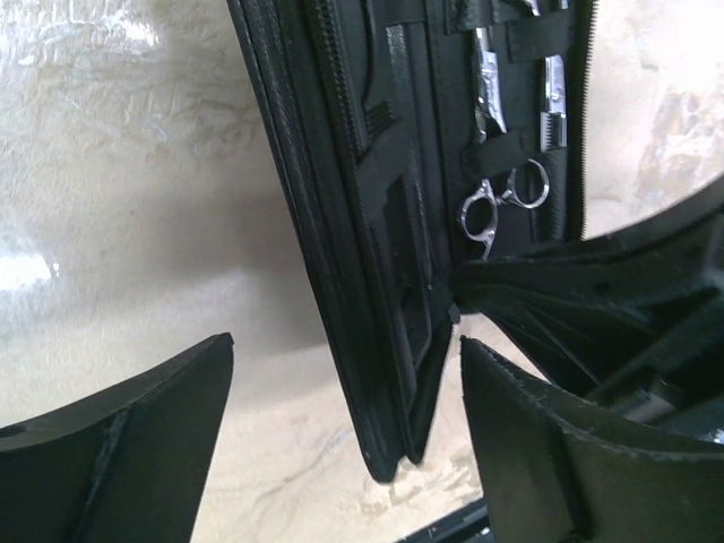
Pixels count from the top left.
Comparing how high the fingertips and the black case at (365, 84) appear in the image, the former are lower.
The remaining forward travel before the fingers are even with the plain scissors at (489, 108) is 0.113 m.
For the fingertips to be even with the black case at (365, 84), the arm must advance 0.062 m.
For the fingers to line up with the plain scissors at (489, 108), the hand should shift 0.065 m to the right.
